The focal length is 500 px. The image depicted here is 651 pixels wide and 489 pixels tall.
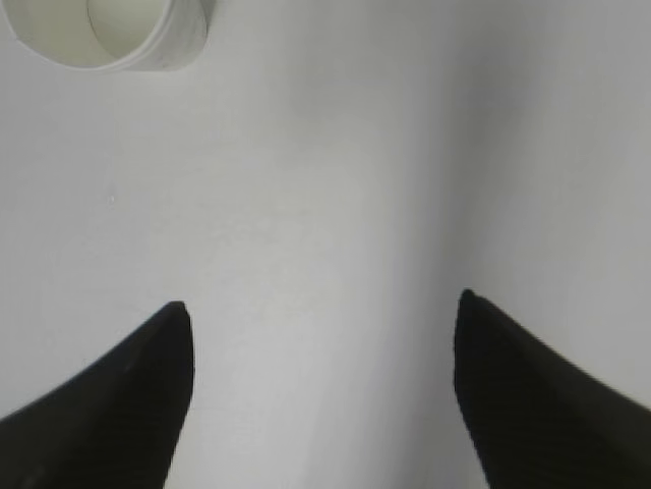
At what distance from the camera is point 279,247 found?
308 mm

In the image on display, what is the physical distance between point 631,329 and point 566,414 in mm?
289

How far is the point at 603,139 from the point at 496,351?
24.8cm

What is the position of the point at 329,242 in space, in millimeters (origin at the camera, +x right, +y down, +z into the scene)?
(1, 10, 307)

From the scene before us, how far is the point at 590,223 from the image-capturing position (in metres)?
0.303

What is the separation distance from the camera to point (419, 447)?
33.1 centimetres

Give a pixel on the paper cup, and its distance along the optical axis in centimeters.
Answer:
(117,35), 28.6 centimeters

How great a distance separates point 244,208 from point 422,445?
0.636 feet

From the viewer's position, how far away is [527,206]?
11.88 inches

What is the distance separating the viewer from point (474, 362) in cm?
10.7

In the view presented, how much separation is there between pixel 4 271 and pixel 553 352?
0.326 metres

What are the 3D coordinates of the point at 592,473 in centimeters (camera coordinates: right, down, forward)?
(3.4, 3.2, 6.5)

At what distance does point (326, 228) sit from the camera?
1.002 feet

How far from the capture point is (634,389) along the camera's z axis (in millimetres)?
322

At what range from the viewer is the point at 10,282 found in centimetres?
31.3
